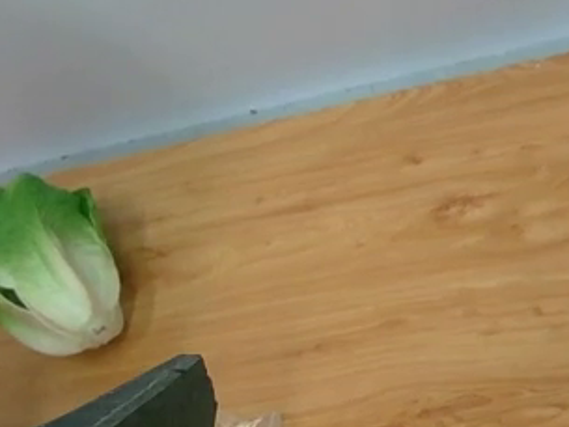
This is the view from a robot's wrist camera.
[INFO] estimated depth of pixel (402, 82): 774 mm
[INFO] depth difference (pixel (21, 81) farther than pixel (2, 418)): 117 mm
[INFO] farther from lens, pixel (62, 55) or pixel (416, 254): pixel (62, 55)
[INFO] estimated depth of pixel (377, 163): 725 mm
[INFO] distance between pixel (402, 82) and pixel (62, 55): 321 mm
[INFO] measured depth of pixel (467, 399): 554 mm
